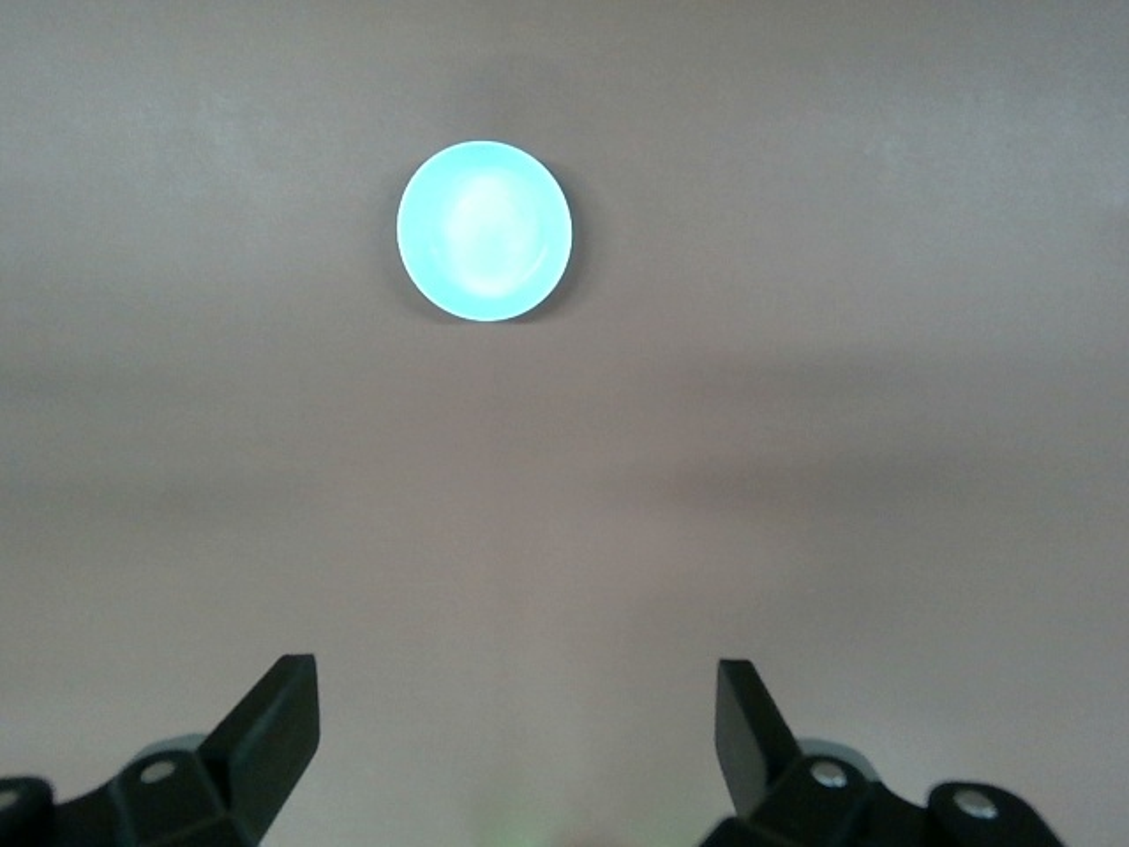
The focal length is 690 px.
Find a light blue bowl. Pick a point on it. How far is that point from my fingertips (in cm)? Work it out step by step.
Where the fingertips would meet: at (524, 674), depth ≈ 16.4 cm
Light blue bowl: at (484, 221), depth ≈ 50.5 cm
Ahead = object depth - fingertip depth = 50.5 - 16.4 = 34.1 cm
Right of the fingertips ≈ -5.2 cm
Down from the fingertips ≈ -21.1 cm
Straight-line distance = √(ahead² + right² + down²) = √(34.1² + (-5.2)² + (-21.1)²) = 40.4 cm
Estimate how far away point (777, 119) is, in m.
0.498
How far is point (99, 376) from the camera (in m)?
0.533
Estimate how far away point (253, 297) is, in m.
0.520
